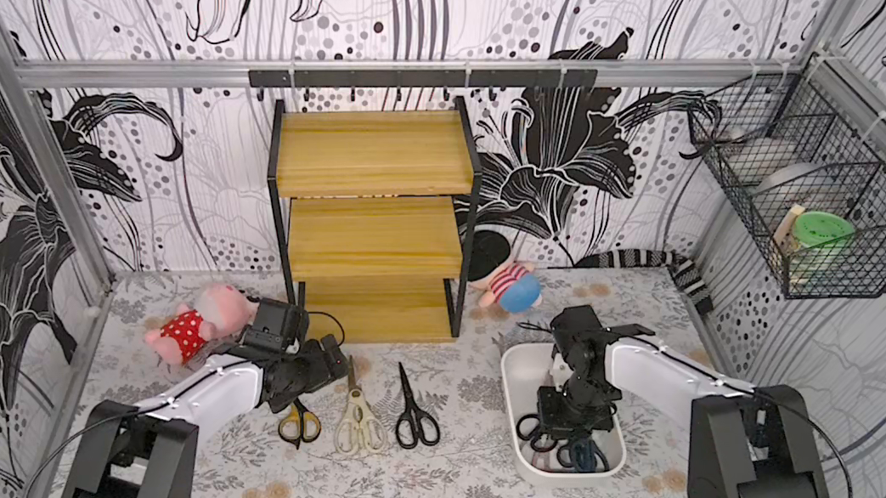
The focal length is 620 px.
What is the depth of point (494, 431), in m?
1.011
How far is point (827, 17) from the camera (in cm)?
87.7
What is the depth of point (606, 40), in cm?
92.5
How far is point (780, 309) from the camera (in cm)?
102.9
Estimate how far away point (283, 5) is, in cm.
88.4
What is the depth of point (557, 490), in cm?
94.1
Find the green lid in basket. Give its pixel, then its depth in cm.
(811, 229), 81.0 cm
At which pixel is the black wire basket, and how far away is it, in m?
(823, 184), 0.801 m
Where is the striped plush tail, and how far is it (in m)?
(683, 268), 1.234 m
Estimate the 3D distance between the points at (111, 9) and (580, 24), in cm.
67.5
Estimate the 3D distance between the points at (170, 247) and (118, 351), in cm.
23.3
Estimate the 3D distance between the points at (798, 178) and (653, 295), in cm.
42.8
